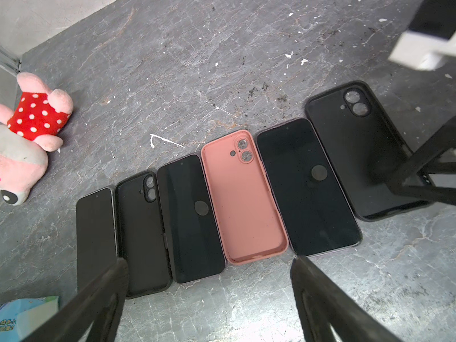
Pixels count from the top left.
Taking the gripper as zero, is the purple-edged phone's sideways error toward the camera's left or right?
Answer:
Right
Would a gripper entering from the left border of the photo reach the purple-edged phone sooner than one entering from the right border?
Answer:
No
